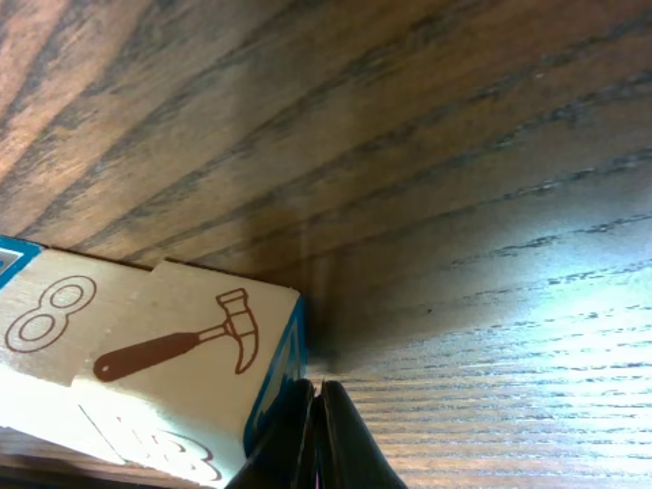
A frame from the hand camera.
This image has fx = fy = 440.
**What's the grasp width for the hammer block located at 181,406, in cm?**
Close to 3.3 cm.

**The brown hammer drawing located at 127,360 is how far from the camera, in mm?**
Depth: 75 mm.

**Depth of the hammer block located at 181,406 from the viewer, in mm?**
It's 69 mm away.

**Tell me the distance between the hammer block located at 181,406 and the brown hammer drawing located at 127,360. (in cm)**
1.4 cm or so.

